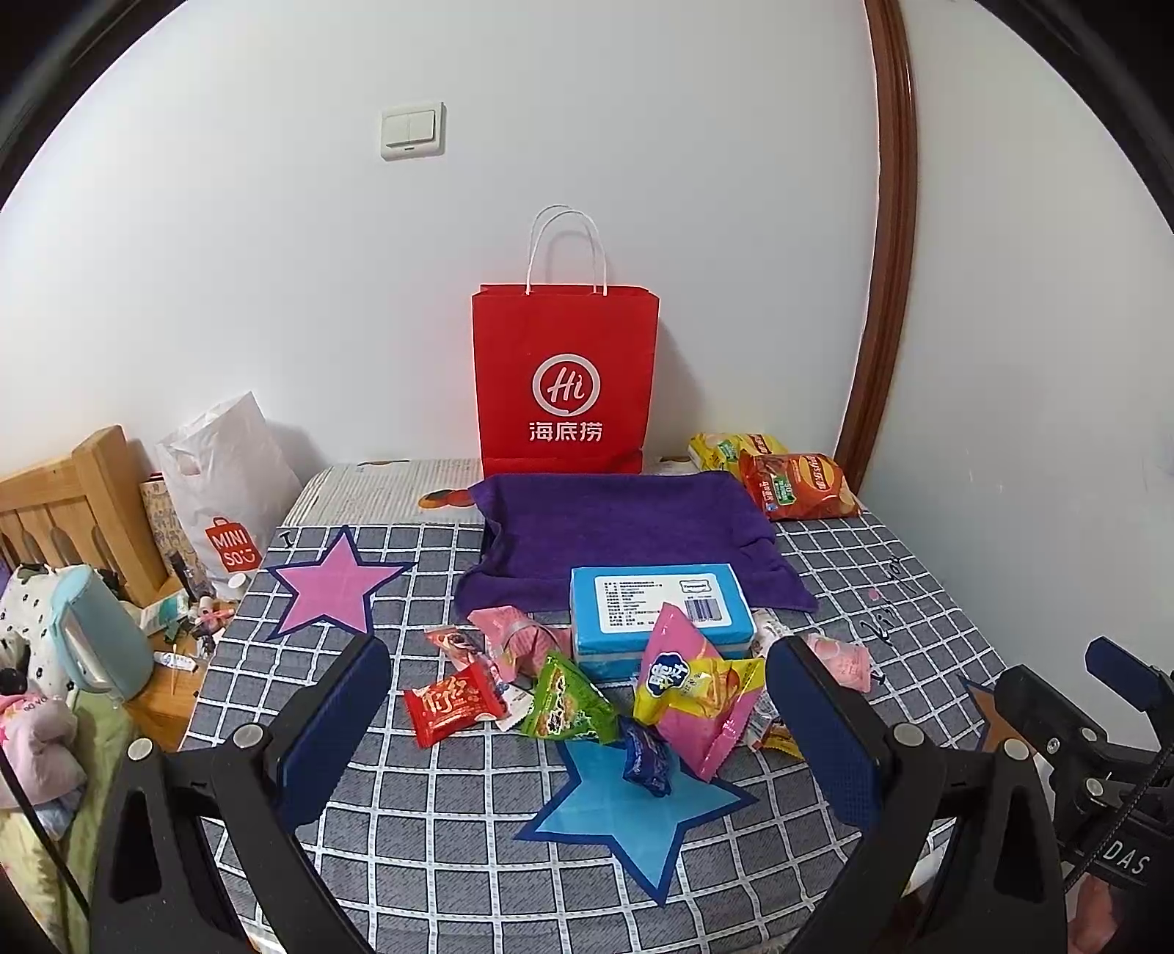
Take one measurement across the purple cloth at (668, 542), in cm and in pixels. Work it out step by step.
Actual size ≈ 34.1 cm
Edges: (481, 547), (776, 540)
Size in the image = √((776 − 481)² + (547 − 540)²) = 295 px
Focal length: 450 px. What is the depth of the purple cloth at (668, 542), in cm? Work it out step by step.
Distance = focal length × actual size ÷ size in the image = 450 × 34.1 ÷ 295 = 52.0 cm
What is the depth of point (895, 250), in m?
0.56
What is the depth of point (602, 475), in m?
0.60
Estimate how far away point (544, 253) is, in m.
0.56
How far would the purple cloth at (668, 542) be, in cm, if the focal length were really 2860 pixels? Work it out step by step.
Distance = focal length × actual size ÷ size in the image = 2860 × 34.1 ÷ 295 = 330.6 cm
